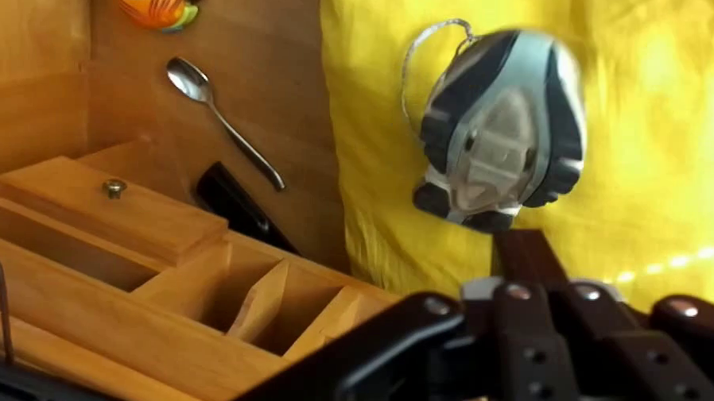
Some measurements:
(1) From this vantage point, how far off is point (343, 365)?
[A] 10.1 centimeters
[B] 7.2 centimeters
Solution: A
(2) What's the straight distance from point (681, 13) over to point (191, 56)?
[A] 55.1 centimeters
[B] 7.0 centimeters
[C] 27.7 centimeters
[D] 13.9 centimeters
Solution: A
(3) Any idea how far point (343, 365) is from point (232, 48)?
[A] 33.5 centimeters
[B] 67.4 centimeters
[C] 16.7 centimeters
Solution: B
(4) Work out whether point (232, 48) or point (282, 365) is the more distant one.
[A] point (232, 48)
[B] point (282, 365)
Solution: A
(5) Find the distance between point (681, 13) and the camera.
[A] 69.4 centimeters
[B] 46.1 centimeters
Solution: B
(6) How far does the camera sit from point (191, 56)?
[A] 39.5 centimeters
[B] 74.6 centimeters
Solution: B
(7) Which one is deeper in the image, point (118, 89) or point (687, 348)?
[A] point (687, 348)
[B] point (118, 89)
Solution: B
